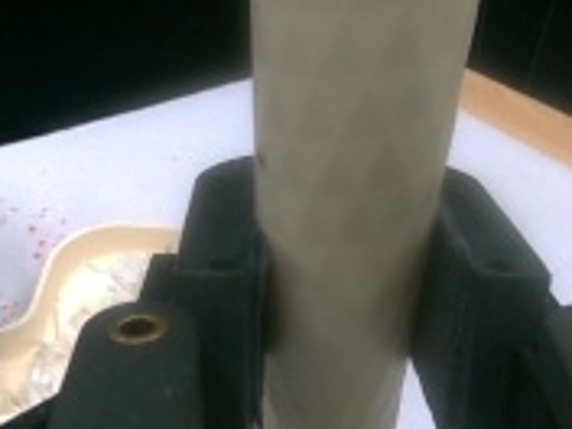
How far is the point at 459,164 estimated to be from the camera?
453 mm

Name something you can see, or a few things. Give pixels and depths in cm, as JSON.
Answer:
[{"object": "brush", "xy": [362, 102], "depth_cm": 7.2}]

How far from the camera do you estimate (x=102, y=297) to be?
33.2 centimetres

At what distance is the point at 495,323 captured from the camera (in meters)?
0.08

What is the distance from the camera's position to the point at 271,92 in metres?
0.08

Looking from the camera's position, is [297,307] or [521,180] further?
[521,180]

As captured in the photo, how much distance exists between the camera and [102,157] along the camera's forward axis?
1.449 feet

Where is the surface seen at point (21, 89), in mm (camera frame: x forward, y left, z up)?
(863, 327, 155)

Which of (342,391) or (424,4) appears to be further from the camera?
(342,391)

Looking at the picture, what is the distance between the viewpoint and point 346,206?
0.08 m

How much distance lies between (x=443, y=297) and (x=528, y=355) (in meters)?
0.01

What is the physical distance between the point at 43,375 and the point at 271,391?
21.9 cm

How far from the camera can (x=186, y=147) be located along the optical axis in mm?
456

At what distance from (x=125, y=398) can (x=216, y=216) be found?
0.03 meters

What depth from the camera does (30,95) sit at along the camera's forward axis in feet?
2.87

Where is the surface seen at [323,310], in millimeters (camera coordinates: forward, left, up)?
(88, -5, -12)

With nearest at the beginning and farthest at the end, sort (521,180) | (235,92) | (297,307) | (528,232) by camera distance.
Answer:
(297,307)
(528,232)
(521,180)
(235,92)

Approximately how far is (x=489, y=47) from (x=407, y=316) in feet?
4.77
